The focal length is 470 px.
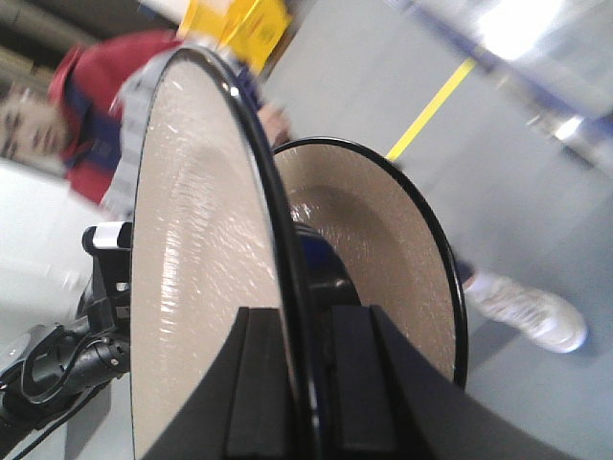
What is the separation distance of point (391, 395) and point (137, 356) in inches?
7.52

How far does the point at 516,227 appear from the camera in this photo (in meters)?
1.308

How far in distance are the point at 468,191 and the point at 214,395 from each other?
1477 millimetres

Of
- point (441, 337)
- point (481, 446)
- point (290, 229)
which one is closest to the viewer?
point (481, 446)

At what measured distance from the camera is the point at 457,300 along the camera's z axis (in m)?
0.236

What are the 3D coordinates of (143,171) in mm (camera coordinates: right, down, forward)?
(-81, -23, 230)

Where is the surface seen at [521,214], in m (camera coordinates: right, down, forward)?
(0.590, -0.010, 1.309)

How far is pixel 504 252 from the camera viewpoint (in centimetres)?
131.8

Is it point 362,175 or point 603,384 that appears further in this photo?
point 603,384

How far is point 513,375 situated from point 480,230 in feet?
1.370

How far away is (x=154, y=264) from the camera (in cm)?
23.7

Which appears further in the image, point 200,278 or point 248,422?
point 200,278

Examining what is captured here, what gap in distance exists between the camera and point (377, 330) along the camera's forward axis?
10.6 cm

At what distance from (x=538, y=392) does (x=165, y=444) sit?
125.6 cm

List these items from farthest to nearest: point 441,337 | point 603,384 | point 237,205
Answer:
1. point 603,384
2. point 441,337
3. point 237,205

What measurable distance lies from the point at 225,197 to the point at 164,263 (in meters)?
0.064

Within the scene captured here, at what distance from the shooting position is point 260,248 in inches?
7.37

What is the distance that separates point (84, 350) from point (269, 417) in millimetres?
458

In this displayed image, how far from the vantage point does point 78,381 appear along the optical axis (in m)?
0.483

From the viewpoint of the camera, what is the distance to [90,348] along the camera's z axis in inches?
18.42

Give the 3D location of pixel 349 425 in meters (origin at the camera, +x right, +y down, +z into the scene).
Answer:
(0.007, 0.035, 0.079)

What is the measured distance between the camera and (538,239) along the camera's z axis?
1245 millimetres

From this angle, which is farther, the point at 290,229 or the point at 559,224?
the point at 559,224
